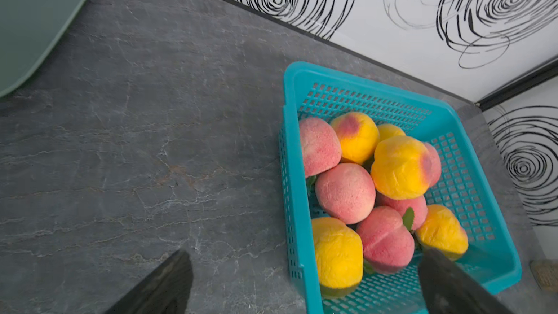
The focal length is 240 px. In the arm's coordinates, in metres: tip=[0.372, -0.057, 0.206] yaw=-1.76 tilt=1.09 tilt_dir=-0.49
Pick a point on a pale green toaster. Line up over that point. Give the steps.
Pale green toaster: pixel (17, 15)
Where the gripper would land: (204, 271)
Error right in the picture ≈ -0.191 m
Error up in the picture ≈ 0.164 m
Picture right, in the arm's axes = (cos(yaw), sin(yaw)) = (cos(-1.76), sin(-1.76)) = (-0.188, -0.982)
Picture up, in the arm's axes = (-sin(yaw), cos(yaw)) = (0.982, -0.188)
Move = error right × picture right + error up × picture up = -0.191 × (-0.188, -0.982) + 0.164 × (0.982, -0.188) = (0.197, 0.157) m
Goal = tip + move = (0.372, -0.057) + (0.197, 0.157) = (0.569, 0.100) m
Distance to move = √(0.197² + 0.157²) = 0.252 m
Already lined up (within 0.02 m)? 0.252 ≥ 0.02, so no
